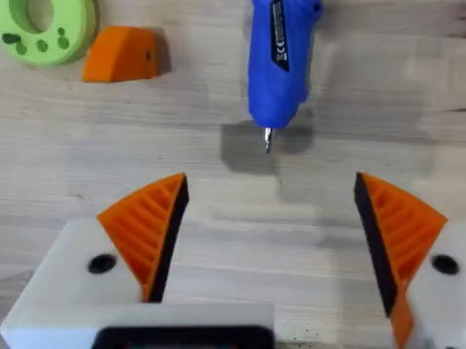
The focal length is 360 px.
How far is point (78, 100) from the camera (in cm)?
32.7
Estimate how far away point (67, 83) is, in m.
0.32
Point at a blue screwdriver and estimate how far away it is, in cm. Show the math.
Location: (285, 17)
Edge pixels: (248, 73), (306, 77)
Size in pixels = sqrt((306 - 248)^2 + (77 - 73)^2) = 58 px
Real size: about 4.5 cm
Depth = focal length * real size / size in pixels = 360 * 4.5 / 58 = 27.9 cm
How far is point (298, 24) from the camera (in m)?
0.26
